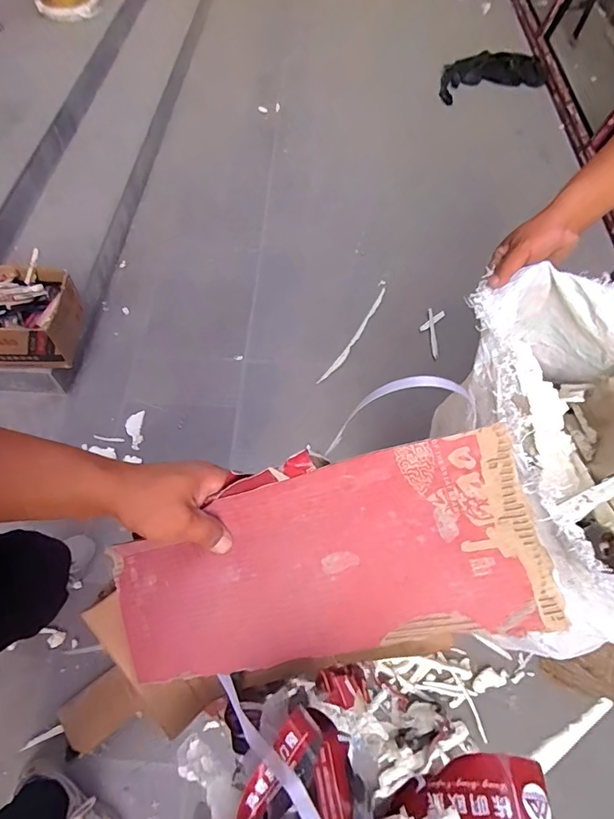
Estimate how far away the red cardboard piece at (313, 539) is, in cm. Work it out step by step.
Edge pixels: (120, 615), (534, 527)
Real span ~ 39.4 cm
Span in pixels = sqrt((534 - 120)**2 + (615 - 527)**2) = 423 px
Focal length ~ 450 px
Distance from the camera = focal length * real span / span in pixels = 450 * 39.4 / 423 = 41.9 cm
